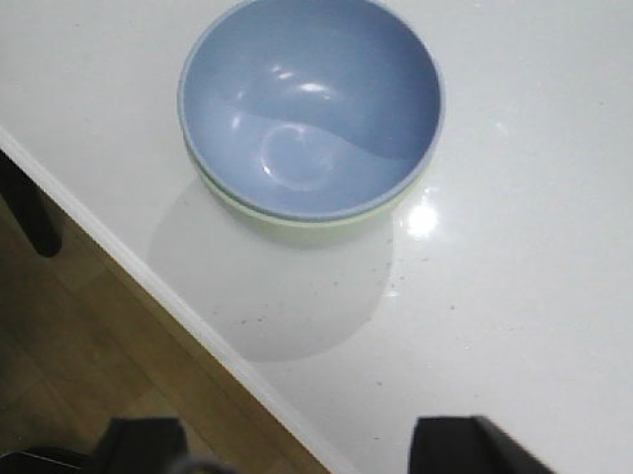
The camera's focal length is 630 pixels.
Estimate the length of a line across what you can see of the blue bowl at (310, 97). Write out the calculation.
True size ≈ 13.2 cm
Edge pixels: (178, 112), (440, 112)
Size in pixels = 440 − 178 = 262 px
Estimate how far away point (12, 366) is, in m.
1.167
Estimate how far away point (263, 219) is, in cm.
30.8
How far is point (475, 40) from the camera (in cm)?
43.5
